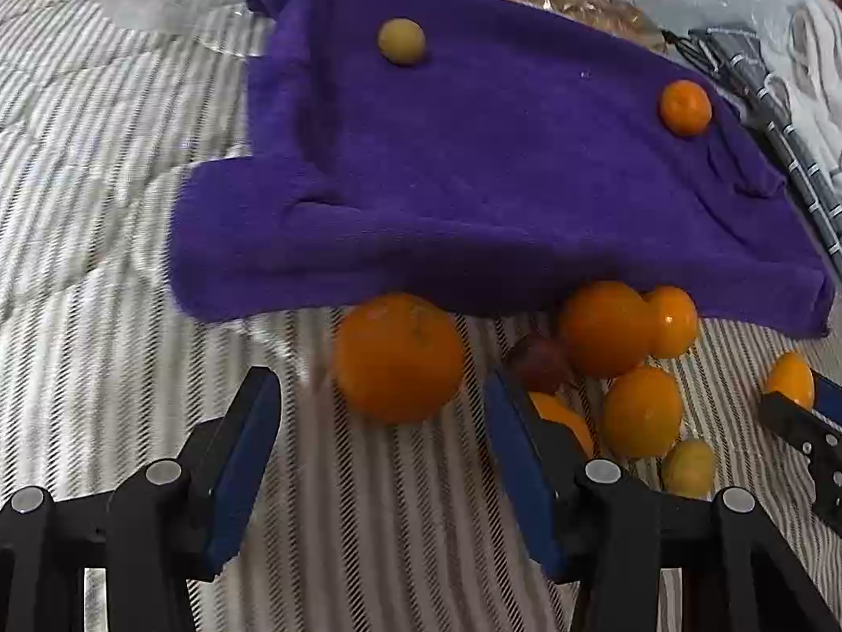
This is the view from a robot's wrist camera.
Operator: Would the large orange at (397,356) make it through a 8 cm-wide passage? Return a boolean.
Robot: True
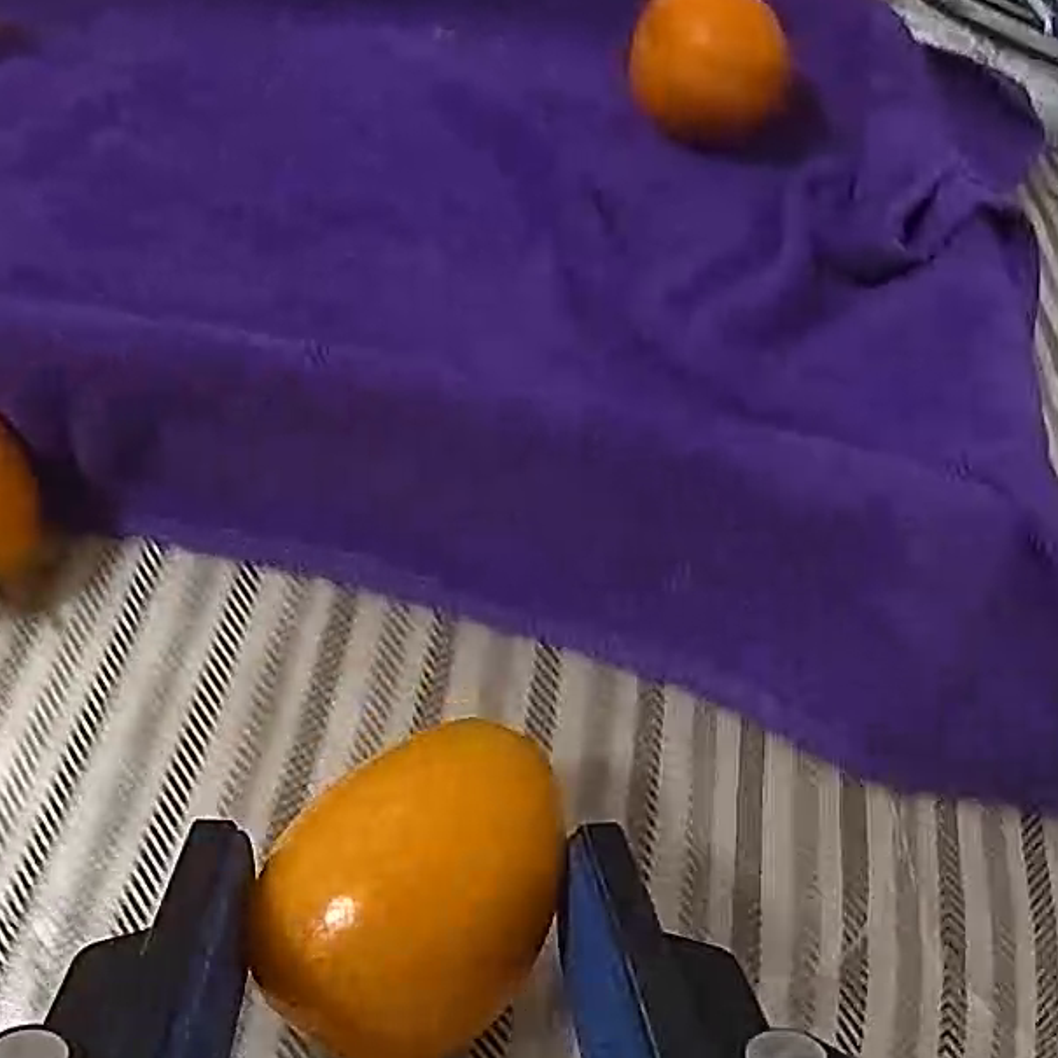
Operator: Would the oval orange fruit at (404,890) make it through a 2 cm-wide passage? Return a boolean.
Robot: False
